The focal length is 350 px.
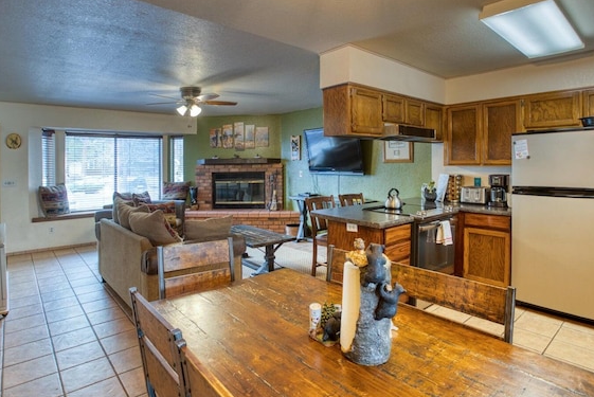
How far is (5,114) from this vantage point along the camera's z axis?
5.37 metres

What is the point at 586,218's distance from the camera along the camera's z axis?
2953 millimetres

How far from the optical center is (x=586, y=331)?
292 cm

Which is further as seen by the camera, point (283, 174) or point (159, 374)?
point (283, 174)

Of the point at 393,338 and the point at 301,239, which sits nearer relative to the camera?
the point at 393,338

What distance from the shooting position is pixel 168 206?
6.11 meters

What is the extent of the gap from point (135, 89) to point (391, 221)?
382 cm

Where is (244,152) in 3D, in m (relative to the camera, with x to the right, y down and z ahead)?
(-1.09, -0.94, 7.29)

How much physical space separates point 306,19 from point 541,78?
2.67 m

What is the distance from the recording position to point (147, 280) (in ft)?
9.25

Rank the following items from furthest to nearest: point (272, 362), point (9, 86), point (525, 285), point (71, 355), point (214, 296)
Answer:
point (9, 86) → point (525, 285) → point (71, 355) → point (214, 296) → point (272, 362)

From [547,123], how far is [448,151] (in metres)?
1.04

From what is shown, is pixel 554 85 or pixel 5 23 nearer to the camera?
pixel 5 23

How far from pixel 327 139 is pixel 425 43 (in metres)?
2.92

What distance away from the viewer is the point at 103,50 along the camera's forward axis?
10.5ft

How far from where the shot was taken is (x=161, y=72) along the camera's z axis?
3.92m

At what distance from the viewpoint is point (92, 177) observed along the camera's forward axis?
253 inches

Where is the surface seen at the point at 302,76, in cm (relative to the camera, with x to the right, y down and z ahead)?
(6, -144, 420)

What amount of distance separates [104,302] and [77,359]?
113 centimetres

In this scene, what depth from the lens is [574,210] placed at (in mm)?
3007

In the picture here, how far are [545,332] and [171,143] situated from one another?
266 inches

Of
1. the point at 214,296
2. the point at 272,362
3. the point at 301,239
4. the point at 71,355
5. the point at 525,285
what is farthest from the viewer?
the point at 301,239

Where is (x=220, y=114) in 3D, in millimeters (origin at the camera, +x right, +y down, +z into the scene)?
(-1509, -1653, 6984)
